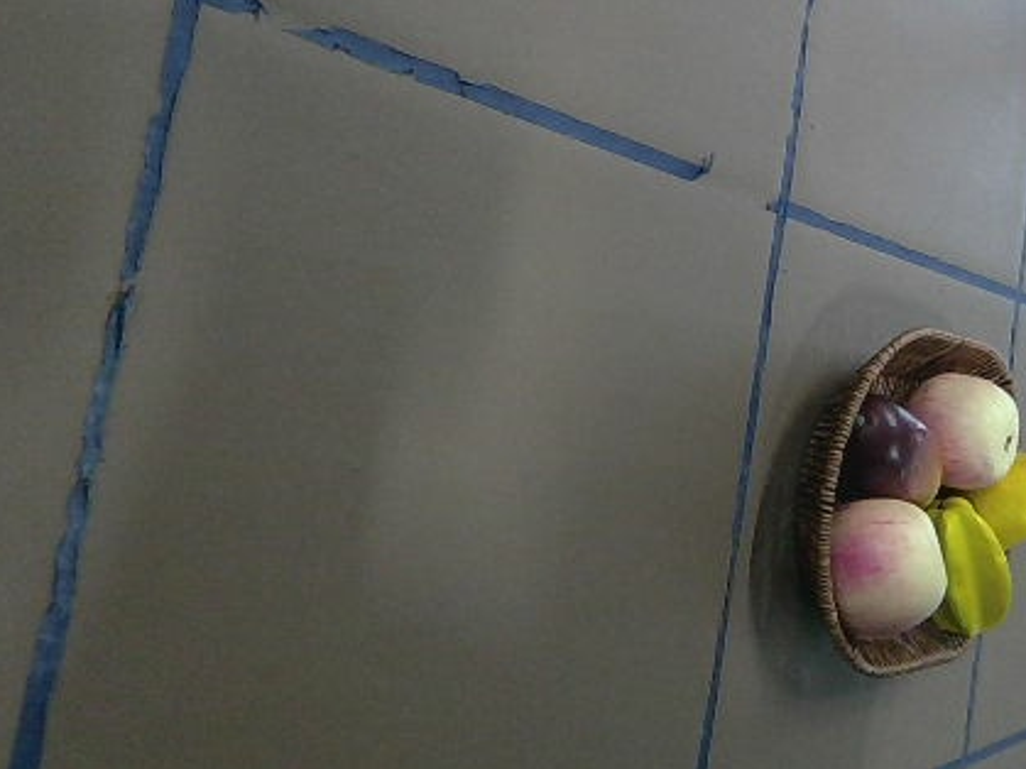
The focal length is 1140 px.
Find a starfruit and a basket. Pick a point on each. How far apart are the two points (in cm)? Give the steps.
Starfruit: at (978, 598), depth ≈ 78.6 cm
Basket: at (912, 358), depth ≈ 78.2 cm
Gap across the image ≈ 17.2 cm
Depth gap = 78.6 - 78.2 = 0.4 cm
Total distance = sqrt(gap across the image^2 + depth gap^2) = sqrt(17.2^2 + 0.4^2) = 17.2 cm
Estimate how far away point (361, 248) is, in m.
0.456
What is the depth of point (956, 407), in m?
0.783
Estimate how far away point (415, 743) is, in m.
0.488
